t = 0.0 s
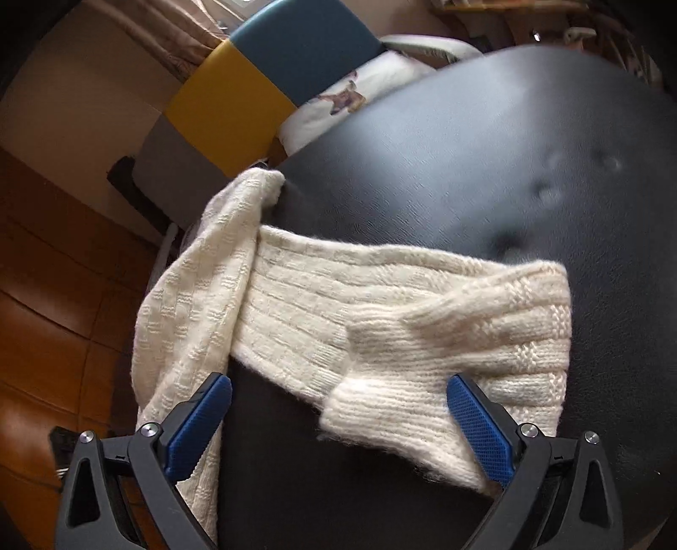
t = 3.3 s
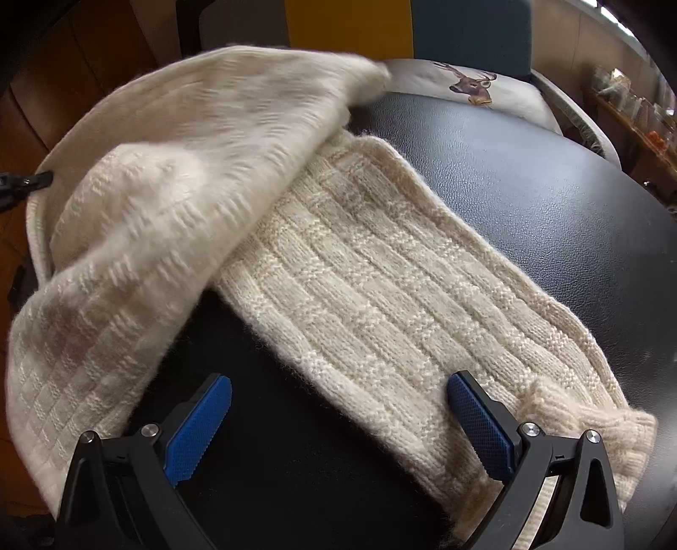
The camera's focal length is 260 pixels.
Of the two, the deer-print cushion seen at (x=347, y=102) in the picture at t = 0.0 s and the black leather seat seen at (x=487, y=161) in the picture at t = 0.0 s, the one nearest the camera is the black leather seat.
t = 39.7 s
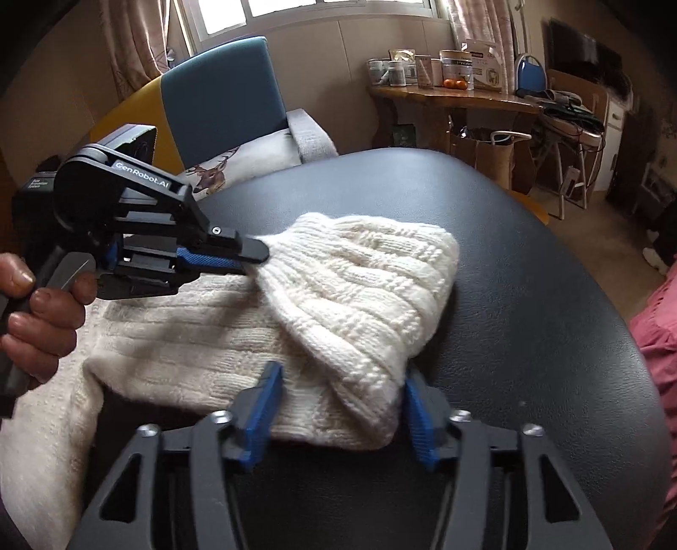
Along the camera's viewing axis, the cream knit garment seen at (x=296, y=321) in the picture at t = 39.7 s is 0.122 metres out.
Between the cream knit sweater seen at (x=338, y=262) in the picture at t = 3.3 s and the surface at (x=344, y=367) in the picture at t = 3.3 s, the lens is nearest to the surface at (x=344, y=367) in the picture at t = 3.3 s.
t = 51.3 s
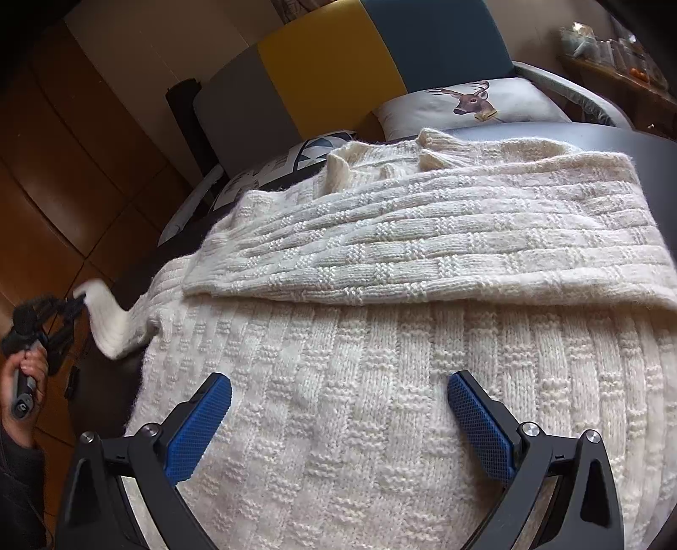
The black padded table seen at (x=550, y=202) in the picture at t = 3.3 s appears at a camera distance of 0.153 metres.
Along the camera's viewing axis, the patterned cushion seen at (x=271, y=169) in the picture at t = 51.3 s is 0.651 metres out.
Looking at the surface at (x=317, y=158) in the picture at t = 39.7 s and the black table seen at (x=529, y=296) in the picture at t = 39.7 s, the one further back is the surface at (x=317, y=158) in the picture at t = 39.7 s.
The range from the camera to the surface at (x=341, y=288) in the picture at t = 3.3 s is 0.125 metres.
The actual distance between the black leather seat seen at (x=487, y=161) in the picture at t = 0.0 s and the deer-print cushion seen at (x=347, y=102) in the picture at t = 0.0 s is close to 0.533 metres.
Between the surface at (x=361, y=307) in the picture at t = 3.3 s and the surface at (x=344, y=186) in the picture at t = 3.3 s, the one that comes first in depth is the surface at (x=361, y=307) in the picture at t = 3.3 s.
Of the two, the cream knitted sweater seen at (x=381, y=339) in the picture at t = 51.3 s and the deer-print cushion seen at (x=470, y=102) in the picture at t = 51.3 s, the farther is the deer-print cushion.
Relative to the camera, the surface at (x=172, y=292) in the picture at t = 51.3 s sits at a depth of 0.246 metres.
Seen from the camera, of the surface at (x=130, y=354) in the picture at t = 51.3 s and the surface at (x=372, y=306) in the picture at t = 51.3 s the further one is the surface at (x=130, y=354) in the picture at t = 51.3 s.
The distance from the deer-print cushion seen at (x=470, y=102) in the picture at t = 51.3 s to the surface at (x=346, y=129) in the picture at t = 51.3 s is 0.404 metres.
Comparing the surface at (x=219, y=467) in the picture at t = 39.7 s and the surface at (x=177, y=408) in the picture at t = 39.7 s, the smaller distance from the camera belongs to the surface at (x=219, y=467) in the picture at t = 39.7 s.
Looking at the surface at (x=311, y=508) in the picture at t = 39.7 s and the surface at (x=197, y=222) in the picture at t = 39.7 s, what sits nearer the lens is the surface at (x=311, y=508) in the picture at t = 39.7 s.
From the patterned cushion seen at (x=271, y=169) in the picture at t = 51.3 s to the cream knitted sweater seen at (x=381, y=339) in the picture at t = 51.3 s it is 0.681 metres.
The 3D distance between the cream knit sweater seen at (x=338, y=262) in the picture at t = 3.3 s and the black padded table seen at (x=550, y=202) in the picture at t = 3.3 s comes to 0.190 metres.
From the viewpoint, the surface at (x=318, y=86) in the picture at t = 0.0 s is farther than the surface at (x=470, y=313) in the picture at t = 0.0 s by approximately 0.531 metres.
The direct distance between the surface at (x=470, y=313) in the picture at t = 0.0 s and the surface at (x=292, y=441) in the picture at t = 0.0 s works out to 0.157 metres.
